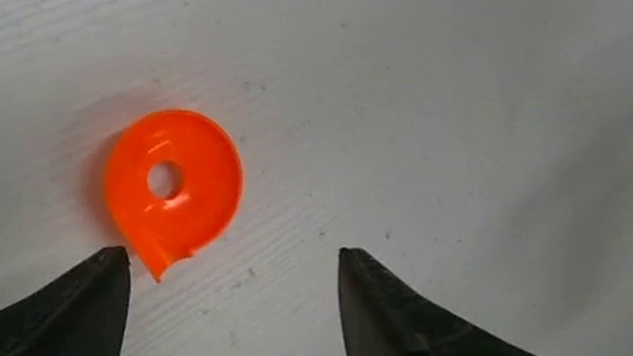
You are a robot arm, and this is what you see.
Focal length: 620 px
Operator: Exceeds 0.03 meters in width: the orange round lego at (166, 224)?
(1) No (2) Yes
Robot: 2
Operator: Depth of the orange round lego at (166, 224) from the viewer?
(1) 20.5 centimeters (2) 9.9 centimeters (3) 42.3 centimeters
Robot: 1
